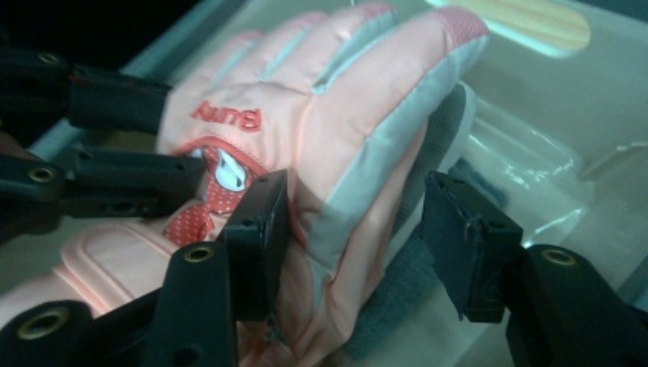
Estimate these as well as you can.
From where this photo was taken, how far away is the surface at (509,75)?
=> 17 centimeters
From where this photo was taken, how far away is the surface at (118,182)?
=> 10 centimeters
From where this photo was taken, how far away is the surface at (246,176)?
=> 9 centimeters
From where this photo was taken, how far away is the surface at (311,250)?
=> 9 centimeters
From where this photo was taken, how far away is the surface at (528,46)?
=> 15 centimeters
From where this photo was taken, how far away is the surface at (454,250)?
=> 8 centimeters
